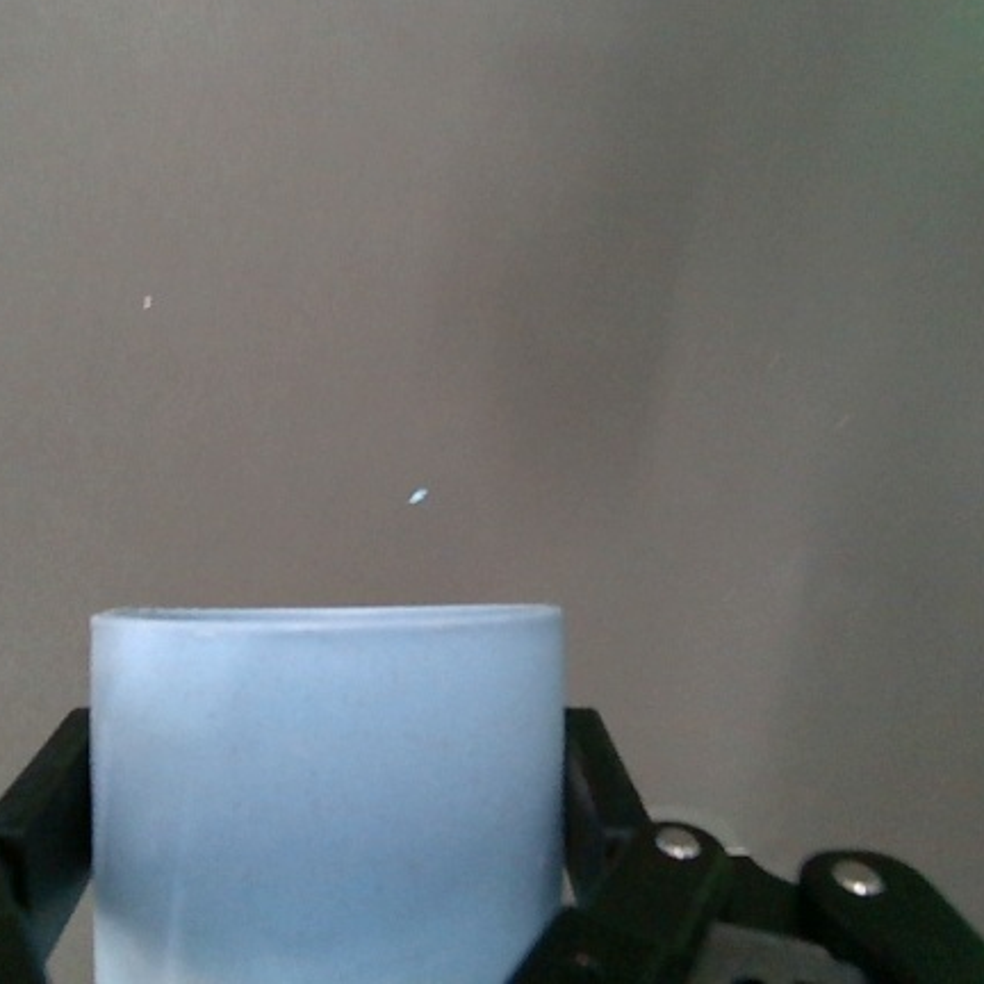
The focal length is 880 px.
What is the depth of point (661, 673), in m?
0.436
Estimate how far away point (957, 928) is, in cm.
9.2
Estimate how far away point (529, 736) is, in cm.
12.7
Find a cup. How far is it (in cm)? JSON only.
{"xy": [326, 784], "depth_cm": 11.2}
